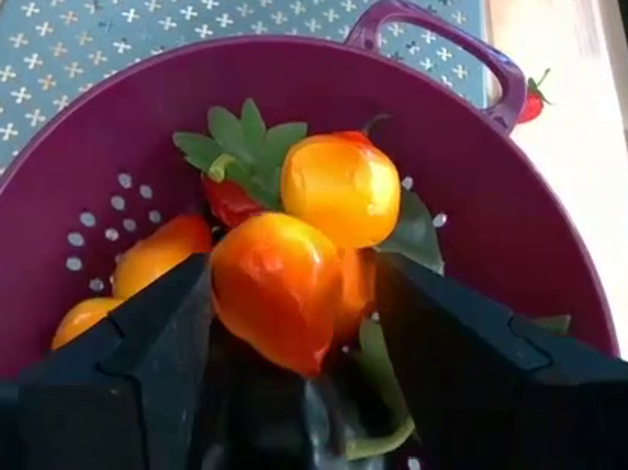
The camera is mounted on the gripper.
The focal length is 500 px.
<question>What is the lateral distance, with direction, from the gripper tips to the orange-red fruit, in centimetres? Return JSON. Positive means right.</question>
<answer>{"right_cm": -0.7}</answer>
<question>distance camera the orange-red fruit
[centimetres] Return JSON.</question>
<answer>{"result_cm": 10.2}</answer>
